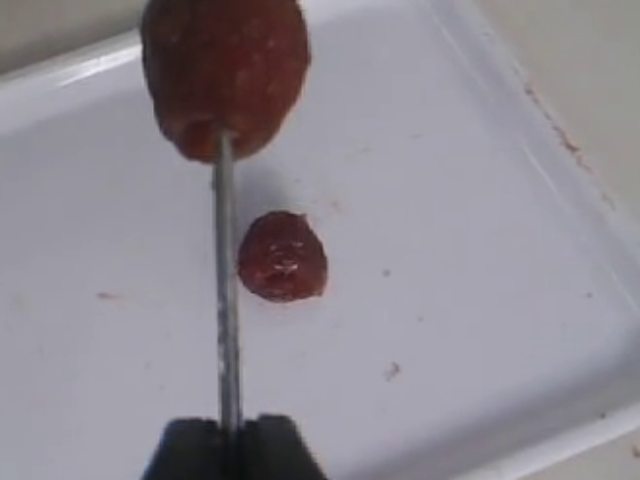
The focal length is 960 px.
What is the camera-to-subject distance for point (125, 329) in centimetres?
29.6

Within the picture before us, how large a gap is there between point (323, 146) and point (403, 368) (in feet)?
0.275

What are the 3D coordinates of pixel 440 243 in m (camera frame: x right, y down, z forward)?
(0.038, 0.001, 0.313)

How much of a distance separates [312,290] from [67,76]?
0.124 metres

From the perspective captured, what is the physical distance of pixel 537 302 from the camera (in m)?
0.304

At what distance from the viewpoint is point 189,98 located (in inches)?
4.34

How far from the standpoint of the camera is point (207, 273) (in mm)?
306

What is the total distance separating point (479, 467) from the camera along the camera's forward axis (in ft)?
0.897

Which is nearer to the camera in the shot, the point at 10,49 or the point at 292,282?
the point at 292,282

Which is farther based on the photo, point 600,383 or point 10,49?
point 10,49

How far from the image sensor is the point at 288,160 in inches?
12.91

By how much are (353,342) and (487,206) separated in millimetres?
66

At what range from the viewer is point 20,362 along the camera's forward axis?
0.950 feet

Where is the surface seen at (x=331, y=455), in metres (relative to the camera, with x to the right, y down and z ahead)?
(0.003, 0.062, 0.279)

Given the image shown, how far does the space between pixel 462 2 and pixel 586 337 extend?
0.130 meters

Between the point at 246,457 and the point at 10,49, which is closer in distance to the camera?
the point at 246,457

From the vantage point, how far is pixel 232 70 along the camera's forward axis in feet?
0.360
